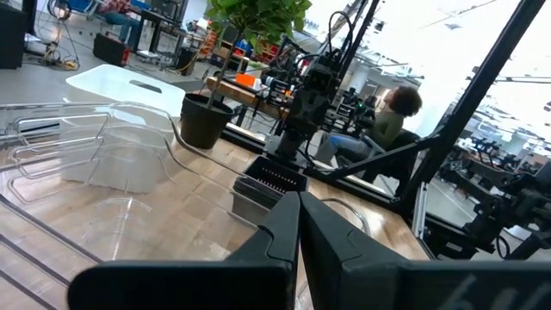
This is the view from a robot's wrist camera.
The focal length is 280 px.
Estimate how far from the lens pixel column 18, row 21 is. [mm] 2710 mm
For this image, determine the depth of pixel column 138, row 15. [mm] 5066 mm
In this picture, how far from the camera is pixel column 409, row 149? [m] 0.743 m
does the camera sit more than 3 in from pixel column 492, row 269 nope
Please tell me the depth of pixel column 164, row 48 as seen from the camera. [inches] 203.8 in
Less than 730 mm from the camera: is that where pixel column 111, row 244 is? yep
